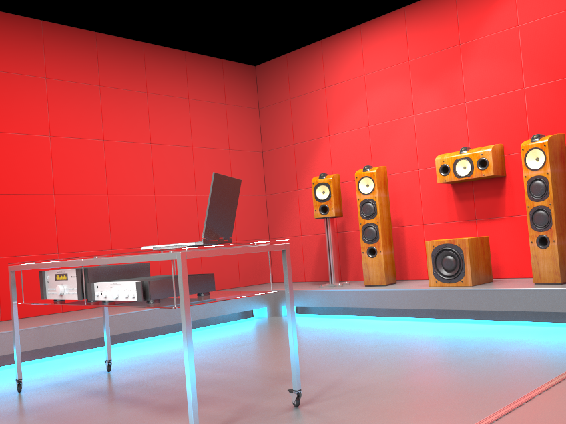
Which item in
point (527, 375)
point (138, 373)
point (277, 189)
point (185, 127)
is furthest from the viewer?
point (277, 189)

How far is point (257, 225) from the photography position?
21.8ft

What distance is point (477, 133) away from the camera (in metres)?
5.00

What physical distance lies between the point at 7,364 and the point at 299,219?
3.33 metres

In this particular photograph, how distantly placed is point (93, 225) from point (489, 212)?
3406mm

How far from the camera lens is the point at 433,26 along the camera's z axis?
527cm

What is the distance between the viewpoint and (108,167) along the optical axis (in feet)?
17.7

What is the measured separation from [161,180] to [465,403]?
162 inches

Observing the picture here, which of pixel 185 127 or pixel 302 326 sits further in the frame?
pixel 185 127

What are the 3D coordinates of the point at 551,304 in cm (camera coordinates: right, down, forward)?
(173, 60, 383)

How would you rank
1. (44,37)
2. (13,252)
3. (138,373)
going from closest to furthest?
(138,373) → (13,252) → (44,37)

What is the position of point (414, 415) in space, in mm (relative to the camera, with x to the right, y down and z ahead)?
(488, 756, 2181)

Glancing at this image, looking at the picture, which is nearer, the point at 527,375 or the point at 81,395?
the point at 527,375

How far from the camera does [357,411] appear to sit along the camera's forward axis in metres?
2.29

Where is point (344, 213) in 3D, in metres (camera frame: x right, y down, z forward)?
(0.62, 0.01, 6.00)

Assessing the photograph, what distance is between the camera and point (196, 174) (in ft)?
20.0

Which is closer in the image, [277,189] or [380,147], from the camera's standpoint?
[380,147]

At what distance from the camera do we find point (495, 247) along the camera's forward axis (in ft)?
16.1

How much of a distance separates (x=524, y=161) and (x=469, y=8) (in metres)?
1.59

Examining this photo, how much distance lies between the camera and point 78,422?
2.44 m

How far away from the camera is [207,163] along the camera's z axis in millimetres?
6210

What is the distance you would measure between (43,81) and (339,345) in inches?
132

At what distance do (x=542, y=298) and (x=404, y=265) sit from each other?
1.74 m
